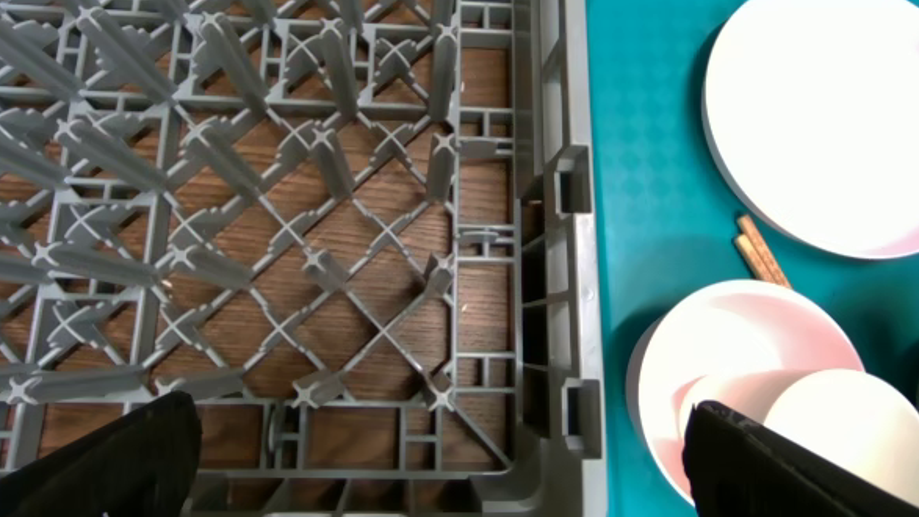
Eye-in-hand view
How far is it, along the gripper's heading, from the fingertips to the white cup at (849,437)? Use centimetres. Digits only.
8
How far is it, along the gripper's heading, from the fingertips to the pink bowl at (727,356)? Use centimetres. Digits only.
14
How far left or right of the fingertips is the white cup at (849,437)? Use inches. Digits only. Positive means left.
-7
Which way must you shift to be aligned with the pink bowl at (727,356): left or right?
right
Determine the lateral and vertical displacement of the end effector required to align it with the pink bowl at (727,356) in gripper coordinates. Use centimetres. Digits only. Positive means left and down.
[-15, 10]
